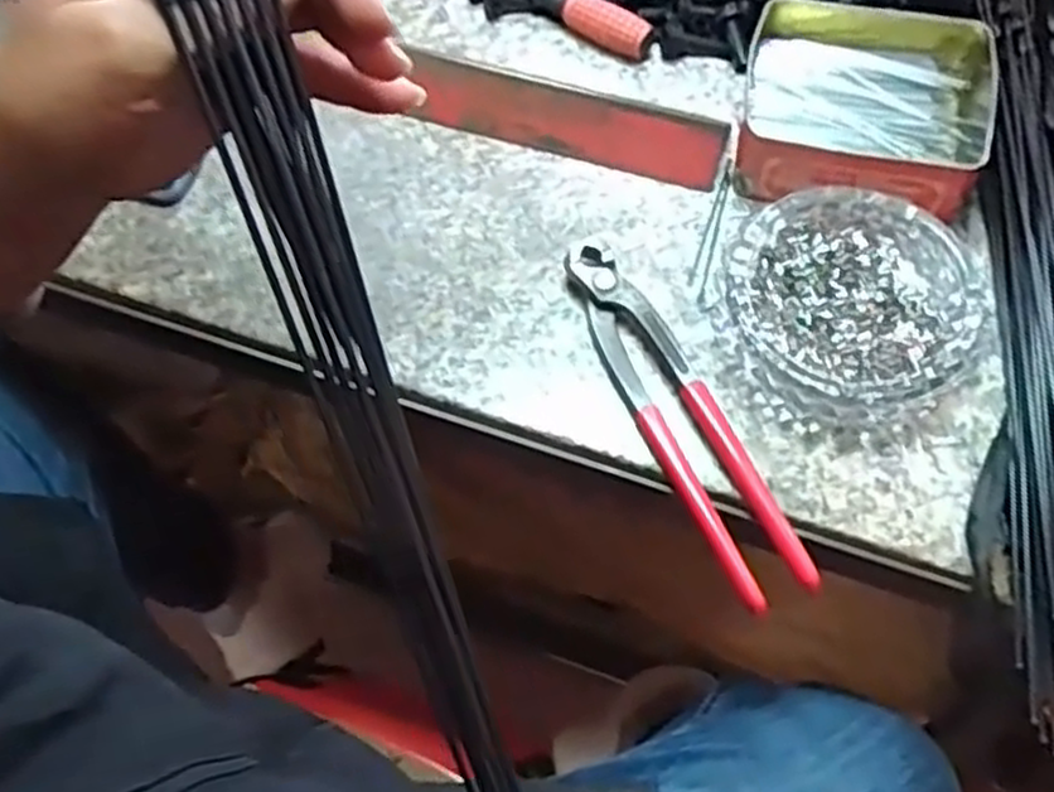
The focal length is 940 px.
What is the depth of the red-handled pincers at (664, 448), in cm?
45.3
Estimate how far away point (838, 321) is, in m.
0.451
